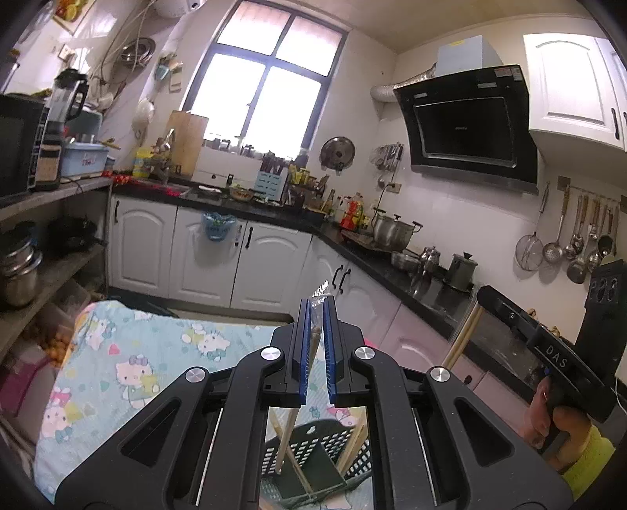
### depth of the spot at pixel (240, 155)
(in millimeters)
It's roughly 1685 mm from the lens.

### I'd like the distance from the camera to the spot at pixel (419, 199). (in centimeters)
145.7 cm.

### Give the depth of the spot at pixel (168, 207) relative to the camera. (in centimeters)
It's about 111.7 cm away.

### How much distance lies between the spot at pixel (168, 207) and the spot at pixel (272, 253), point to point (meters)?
Straight line: 0.659 m.

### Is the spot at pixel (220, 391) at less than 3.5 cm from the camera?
No

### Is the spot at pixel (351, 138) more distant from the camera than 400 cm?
No

